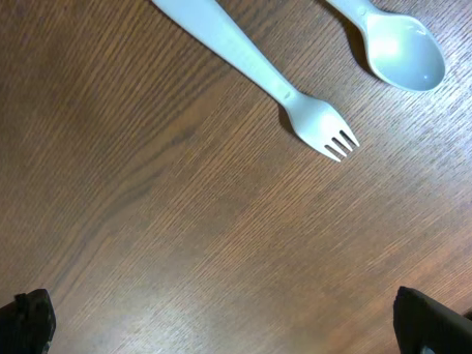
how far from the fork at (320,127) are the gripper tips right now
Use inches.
5.7 inches
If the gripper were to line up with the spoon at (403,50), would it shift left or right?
right
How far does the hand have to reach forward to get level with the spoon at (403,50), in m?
0.128 metres
